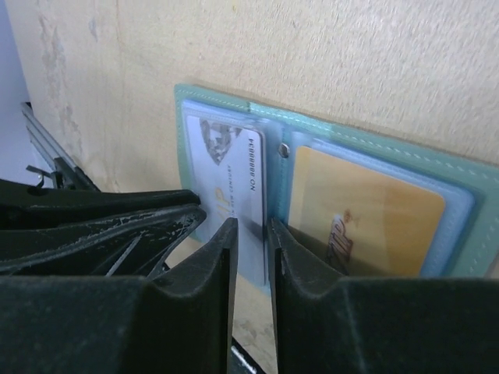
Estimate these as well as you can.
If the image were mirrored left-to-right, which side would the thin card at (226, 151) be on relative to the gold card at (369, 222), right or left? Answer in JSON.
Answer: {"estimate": "right"}
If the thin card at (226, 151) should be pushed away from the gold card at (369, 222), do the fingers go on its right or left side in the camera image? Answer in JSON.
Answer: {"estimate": "right"}
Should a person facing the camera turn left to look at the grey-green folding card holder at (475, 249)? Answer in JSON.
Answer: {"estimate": "yes"}
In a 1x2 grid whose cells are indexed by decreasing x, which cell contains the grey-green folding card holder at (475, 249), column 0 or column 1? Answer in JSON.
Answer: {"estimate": "column 0"}
